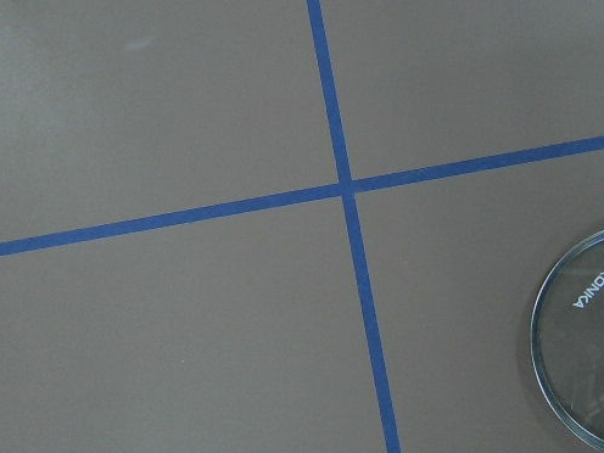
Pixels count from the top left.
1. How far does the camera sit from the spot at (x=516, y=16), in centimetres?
Approx. 44.0cm
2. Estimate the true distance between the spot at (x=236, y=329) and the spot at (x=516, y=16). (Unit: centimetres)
Approx. 33.1cm
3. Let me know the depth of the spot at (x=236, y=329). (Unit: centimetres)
Approx. 44.3cm
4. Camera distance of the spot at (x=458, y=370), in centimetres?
Approx. 42.8cm
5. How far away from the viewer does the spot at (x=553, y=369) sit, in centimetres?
Approx. 41.7cm
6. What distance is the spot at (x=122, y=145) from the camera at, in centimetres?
Approx. 45.9cm
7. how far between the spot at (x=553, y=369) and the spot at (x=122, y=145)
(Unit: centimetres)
Approx. 37.6cm
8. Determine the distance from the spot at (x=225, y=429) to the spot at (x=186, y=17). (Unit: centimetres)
Approx. 32.9cm
